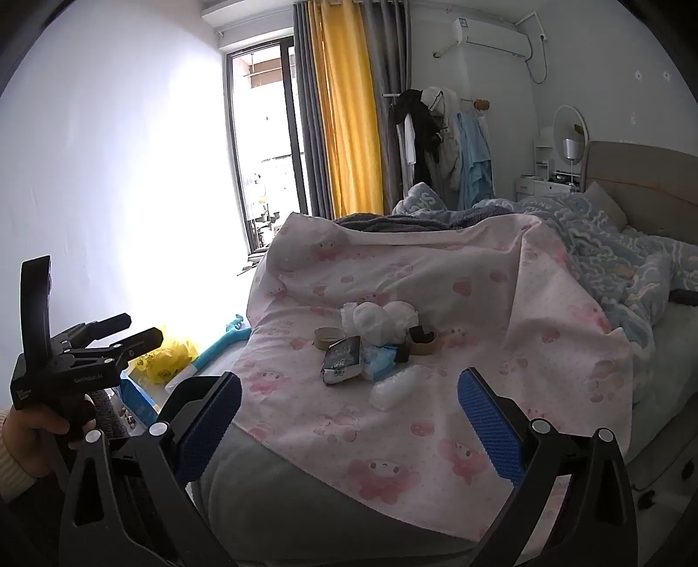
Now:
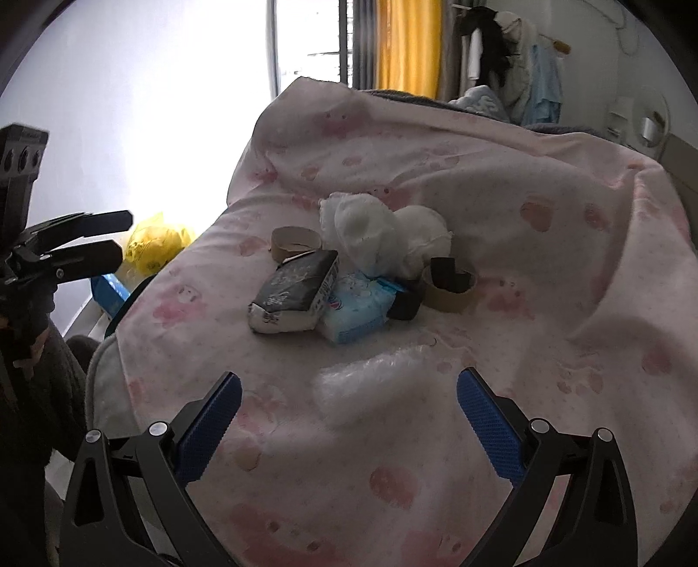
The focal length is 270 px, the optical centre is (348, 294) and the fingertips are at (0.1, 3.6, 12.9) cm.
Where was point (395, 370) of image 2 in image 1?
[406, 378]
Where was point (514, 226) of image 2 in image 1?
[451, 298]
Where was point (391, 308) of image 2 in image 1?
[395, 357]
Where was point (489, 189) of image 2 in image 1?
[433, 282]
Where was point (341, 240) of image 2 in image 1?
[360, 329]
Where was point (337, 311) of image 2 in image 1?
[369, 364]
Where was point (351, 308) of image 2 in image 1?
[375, 361]
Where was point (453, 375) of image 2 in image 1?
[435, 379]
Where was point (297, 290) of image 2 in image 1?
[349, 357]
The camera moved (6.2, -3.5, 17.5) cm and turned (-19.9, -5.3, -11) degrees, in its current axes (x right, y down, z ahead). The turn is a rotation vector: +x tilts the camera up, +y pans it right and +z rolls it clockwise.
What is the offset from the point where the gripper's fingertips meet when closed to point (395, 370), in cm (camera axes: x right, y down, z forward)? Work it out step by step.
Match in image 1: (406, 378)
Lens distortion: too large to triangulate
Depth ≈ 13.7 cm
Right of the camera ≈ 2.5 cm
Down from the camera ≈ 4.0 cm
Offset = (right, down, depth) − fingertips = (2.5, 4.0, 13.7) − (0.1, 3.6, 12.9) = (2.4, 0.4, 0.8) cm
Between the fingers? maybe
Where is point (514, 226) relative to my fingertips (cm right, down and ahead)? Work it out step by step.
Match in image 1: (451, 298)
Lens distortion: too large to triangulate
Depth ≈ 20.3 cm
Right of the camera ≈ 14.8 cm
Down from the camera ≈ -6.2 cm
Offset = (right, down, depth) − fingertips = (14.8, -6.2, 20.3) − (0.1, 3.6, 12.9) = (14.7, -9.8, 7.4) cm
Between the fingers? no
